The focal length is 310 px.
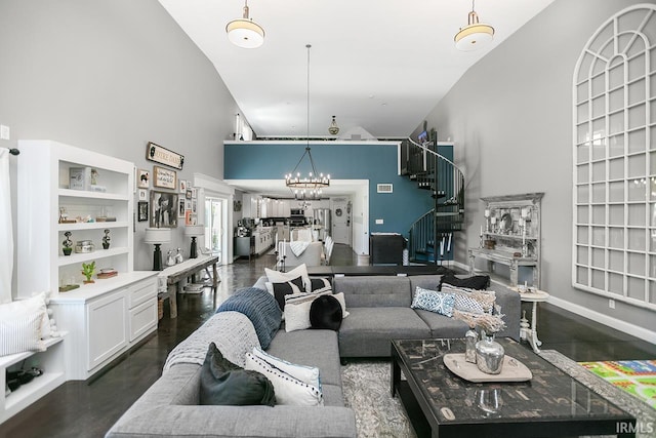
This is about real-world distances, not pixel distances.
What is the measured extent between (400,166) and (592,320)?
5314mm

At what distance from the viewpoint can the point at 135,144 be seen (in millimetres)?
4355

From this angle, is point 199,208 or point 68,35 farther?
point 199,208

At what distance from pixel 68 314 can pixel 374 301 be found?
2928 mm

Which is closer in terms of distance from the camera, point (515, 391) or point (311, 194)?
point (515, 391)

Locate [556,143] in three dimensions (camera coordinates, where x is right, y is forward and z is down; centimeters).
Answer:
(363, 489, -121)

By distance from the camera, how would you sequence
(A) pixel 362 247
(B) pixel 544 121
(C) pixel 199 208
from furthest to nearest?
(A) pixel 362 247, (C) pixel 199 208, (B) pixel 544 121

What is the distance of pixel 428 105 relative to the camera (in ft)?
31.2

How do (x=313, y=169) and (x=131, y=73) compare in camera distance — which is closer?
(x=131, y=73)

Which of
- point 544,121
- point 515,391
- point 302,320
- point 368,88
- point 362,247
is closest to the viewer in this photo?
point 515,391

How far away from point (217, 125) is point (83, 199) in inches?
188

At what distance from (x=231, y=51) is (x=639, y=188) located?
7.04 m

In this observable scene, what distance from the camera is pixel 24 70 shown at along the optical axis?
272 centimetres

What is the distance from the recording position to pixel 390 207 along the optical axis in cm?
852

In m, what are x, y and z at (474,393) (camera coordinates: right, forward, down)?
(0.85, 1.79, 1.02)

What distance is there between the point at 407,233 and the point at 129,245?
6.62 m

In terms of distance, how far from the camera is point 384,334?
2.90 metres

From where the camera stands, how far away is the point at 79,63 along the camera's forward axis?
3324 millimetres

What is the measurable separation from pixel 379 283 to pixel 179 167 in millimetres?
4317

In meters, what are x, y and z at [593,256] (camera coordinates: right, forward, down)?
(3.63, 4.20, 0.52)

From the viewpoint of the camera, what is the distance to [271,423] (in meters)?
1.11

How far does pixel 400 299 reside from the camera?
3512 millimetres

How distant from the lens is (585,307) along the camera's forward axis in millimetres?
4320
